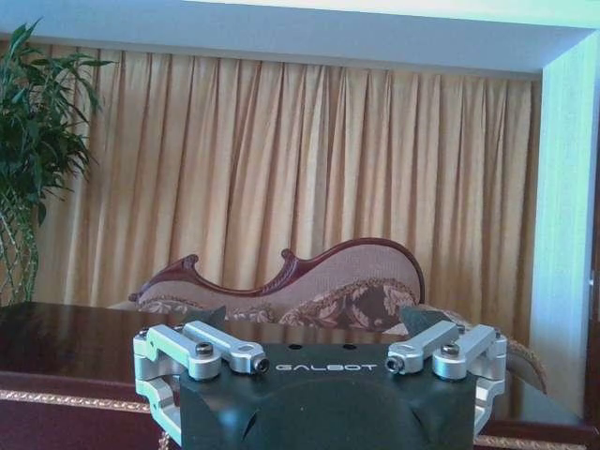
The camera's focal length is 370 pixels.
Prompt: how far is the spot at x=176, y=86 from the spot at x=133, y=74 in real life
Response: 1.1 feet

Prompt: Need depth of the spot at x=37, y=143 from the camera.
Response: 6.6 feet

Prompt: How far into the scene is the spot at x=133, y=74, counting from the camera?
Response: 9.1 feet

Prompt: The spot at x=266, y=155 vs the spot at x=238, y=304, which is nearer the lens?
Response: the spot at x=238, y=304

